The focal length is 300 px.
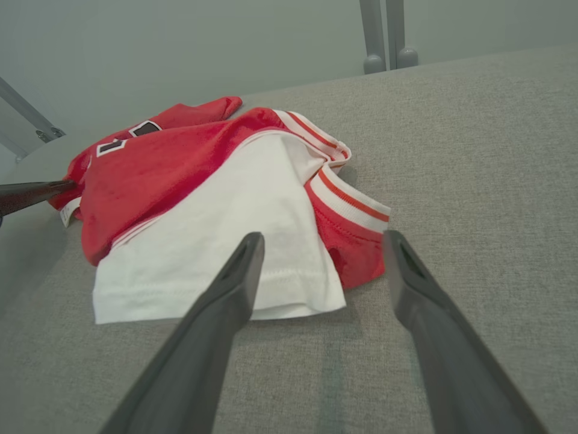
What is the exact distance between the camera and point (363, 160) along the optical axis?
0.243 meters

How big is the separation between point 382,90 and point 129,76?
2.274 ft

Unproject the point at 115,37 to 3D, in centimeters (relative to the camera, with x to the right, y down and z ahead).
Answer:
(-38.4, -40.1, 67.1)

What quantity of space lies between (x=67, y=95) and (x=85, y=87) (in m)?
0.076

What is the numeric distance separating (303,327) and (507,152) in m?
0.193

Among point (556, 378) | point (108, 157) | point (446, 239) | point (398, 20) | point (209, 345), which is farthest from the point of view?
point (398, 20)

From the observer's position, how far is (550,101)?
223mm

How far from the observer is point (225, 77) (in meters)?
0.707

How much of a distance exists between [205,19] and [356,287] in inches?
25.63

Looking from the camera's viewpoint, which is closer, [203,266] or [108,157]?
[203,266]

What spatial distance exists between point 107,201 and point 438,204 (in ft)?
0.727

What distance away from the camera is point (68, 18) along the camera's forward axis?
65.4 centimetres

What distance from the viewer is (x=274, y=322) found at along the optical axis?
189 millimetres

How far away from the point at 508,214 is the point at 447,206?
3.7 cm

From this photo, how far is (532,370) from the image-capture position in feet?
0.435

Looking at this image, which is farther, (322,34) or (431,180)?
(322,34)

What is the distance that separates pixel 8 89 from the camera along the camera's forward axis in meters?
0.837

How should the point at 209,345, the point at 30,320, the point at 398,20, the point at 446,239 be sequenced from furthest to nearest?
the point at 398,20, the point at 30,320, the point at 446,239, the point at 209,345

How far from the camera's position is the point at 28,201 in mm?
307

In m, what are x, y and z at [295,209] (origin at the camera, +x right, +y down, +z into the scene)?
(0.004, -0.004, 0.148)

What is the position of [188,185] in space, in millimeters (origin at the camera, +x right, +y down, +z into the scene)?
(-64, -20, 197)

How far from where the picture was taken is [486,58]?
0.305m

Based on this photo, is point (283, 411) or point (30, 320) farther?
point (30, 320)
